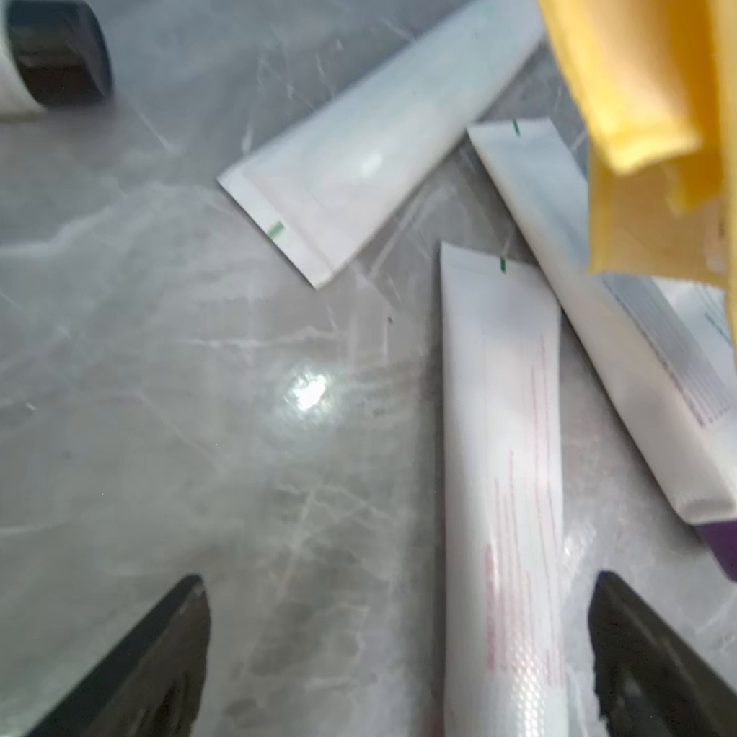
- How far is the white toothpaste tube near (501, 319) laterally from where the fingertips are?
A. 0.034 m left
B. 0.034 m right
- B.
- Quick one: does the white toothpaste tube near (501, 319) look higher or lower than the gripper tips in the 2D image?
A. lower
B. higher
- B.
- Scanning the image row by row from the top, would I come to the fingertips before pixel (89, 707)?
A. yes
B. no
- A.
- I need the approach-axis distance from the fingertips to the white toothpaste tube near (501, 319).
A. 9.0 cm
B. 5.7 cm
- A.
